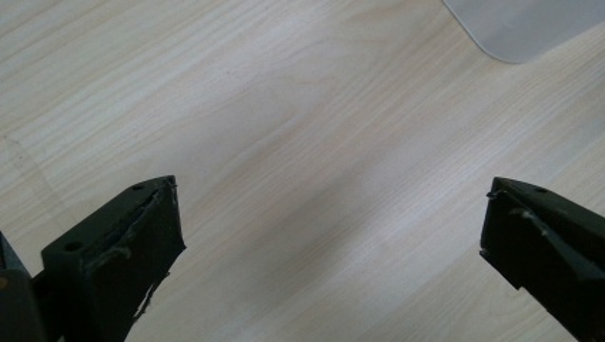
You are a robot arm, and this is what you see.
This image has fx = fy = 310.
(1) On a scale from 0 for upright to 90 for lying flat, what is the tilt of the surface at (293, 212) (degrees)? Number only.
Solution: 90
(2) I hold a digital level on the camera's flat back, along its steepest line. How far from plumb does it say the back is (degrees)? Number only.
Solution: 84
